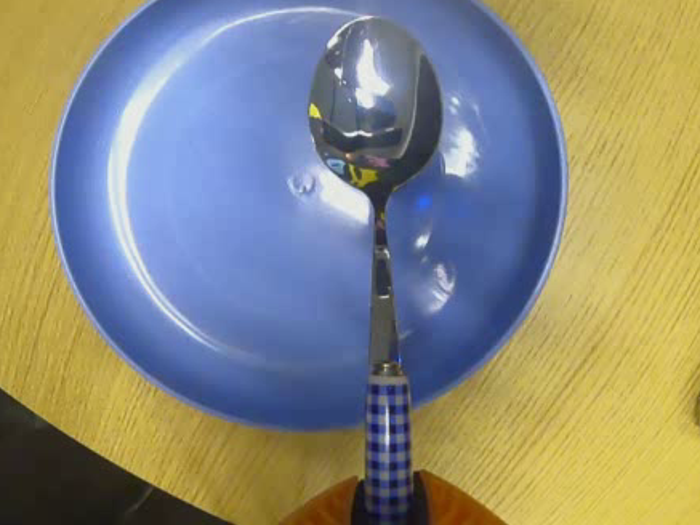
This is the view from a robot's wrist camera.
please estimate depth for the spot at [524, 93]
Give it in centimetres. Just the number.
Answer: 18.2
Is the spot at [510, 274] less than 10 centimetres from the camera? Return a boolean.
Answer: False
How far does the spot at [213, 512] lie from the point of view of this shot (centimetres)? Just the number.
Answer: 24.5
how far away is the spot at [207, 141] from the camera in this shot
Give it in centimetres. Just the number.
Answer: 20.6
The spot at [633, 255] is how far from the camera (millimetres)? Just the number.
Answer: 209
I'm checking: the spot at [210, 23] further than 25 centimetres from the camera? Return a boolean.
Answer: False
